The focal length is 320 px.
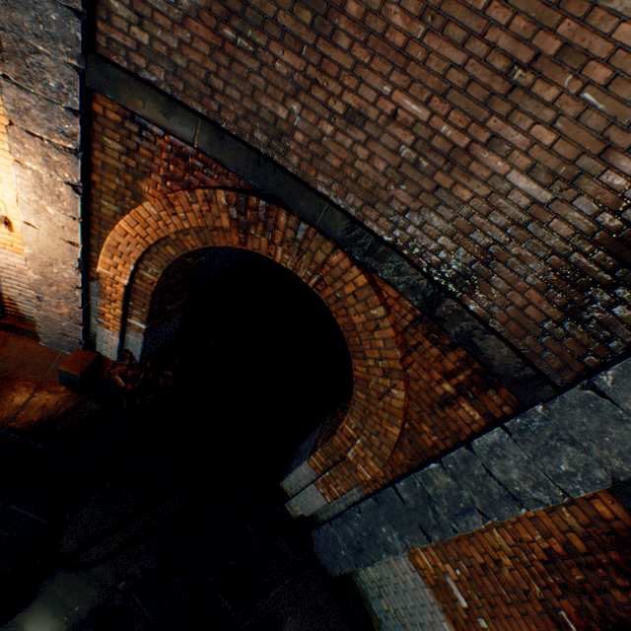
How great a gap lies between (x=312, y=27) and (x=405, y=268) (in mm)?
1989

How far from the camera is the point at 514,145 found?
86.5 inches

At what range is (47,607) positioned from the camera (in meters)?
3.99

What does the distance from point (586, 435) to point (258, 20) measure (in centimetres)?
396

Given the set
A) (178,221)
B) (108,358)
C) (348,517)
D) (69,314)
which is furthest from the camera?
(108,358)

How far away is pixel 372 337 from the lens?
3238mm

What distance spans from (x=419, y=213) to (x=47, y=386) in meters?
6.06

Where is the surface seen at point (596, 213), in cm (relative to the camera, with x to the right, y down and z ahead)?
(186, -68, 209)

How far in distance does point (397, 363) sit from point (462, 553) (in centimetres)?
220

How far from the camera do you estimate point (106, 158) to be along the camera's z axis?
132 inches

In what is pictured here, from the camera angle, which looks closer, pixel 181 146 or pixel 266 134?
pixel 266 134

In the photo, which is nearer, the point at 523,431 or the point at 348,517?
the point at 523,431

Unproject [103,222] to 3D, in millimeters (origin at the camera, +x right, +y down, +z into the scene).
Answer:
(-2595, -1138, 3854)

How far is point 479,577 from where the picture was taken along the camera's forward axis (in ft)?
10.7

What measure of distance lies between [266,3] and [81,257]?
3.50 meters

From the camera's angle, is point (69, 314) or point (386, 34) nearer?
point (386, 34)

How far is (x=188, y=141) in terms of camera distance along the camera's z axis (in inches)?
118

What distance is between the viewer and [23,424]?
4.69 metres

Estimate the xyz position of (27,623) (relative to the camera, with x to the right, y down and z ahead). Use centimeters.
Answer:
(-354, 378, 387)

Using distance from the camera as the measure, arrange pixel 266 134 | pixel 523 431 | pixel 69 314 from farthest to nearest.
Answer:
pixel 69 314, pixel 266 134, pixel 523 431

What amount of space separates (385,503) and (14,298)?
19.7 ft

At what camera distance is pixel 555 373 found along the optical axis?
248 cm

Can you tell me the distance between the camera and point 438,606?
12.0 ft
